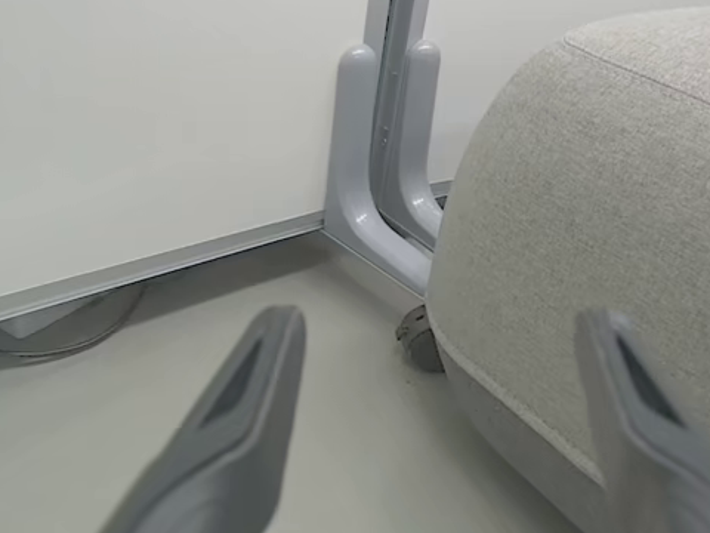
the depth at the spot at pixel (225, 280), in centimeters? Roughly 72.4 centimeters from the viewpoint.
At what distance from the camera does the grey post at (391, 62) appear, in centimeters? Maybe 68.1 centimeters.
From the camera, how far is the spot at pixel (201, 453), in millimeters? The camera is 79 millimeters from the spot at pixel (201, 453).
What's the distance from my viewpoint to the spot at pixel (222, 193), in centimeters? Looks like 62.6 centimeters.
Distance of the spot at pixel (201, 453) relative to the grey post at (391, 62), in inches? Straight line: 25.2 inches.
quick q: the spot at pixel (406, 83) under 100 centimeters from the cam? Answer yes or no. Yes.
